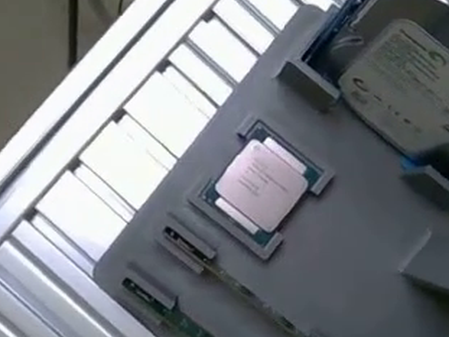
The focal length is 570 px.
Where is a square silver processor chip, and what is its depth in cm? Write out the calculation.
Pixel: (259, 184)
Opposite edges: (233, 159), (292, 206)
Size in the image = sqrt((292 - 233)^2 + (206 - 159)^2) = 75 px
Physical size ≈ 4.2 cm
Depth = focal length * physical size / size in the image = 570 * 4.2 / 75 = 31.9 cm
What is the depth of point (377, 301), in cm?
33.6
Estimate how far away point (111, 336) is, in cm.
34.6
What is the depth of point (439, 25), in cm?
20.1
